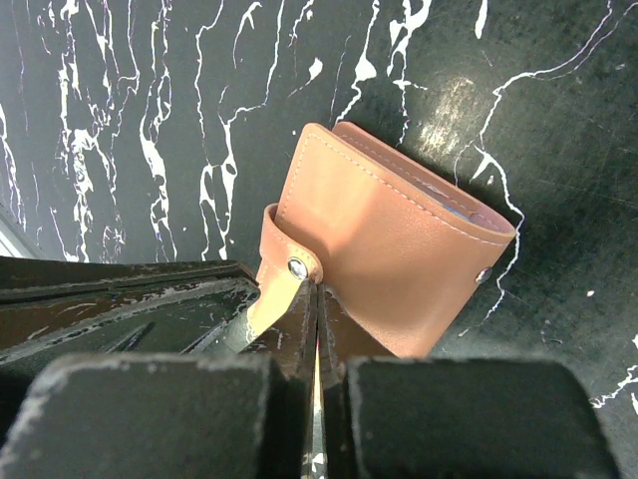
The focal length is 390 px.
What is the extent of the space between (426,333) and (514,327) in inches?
1.18

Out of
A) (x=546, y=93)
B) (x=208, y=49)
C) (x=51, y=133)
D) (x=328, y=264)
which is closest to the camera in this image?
(x=546, y=93)

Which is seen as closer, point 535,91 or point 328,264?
point 535,91

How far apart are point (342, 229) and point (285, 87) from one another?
0.211 feet

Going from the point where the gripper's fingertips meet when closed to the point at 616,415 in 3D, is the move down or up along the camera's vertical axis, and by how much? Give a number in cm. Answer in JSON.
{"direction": "down", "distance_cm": 3.4}

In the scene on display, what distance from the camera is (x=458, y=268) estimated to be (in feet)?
0.381

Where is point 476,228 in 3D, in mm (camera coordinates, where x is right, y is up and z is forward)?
(43, 4, 110)

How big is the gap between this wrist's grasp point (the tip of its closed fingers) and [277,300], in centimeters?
2.1

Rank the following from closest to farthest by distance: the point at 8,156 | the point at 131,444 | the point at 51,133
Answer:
the point at 131,444
the point at 51,133
the point at 8,156

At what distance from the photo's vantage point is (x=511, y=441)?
3.0cm

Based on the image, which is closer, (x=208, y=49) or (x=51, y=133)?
(x=208, y=49)

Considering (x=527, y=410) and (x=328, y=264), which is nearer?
(x=527, y=410)

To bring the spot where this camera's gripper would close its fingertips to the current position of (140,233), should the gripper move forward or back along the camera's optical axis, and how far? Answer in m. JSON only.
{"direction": "forward", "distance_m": 0.104}

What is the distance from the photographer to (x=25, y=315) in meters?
0.101

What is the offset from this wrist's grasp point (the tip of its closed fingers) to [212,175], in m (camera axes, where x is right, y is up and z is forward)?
(-0.054, 0.054, 0.047)

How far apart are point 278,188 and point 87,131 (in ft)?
0.550

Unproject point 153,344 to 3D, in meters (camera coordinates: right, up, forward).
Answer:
(-0.056, -0.033, 0.127)

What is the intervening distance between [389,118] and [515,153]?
1.69 inches

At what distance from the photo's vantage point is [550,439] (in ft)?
0.100

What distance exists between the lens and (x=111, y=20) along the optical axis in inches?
8.18

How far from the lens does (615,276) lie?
10.9cm

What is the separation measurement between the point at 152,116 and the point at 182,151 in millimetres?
29

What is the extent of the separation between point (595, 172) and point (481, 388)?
99 millimetres

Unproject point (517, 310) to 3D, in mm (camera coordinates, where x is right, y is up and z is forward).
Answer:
(64, -22, 128)

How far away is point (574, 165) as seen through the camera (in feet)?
0.352

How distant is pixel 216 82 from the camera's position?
0.578 ft

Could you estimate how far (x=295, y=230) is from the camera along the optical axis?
150mm
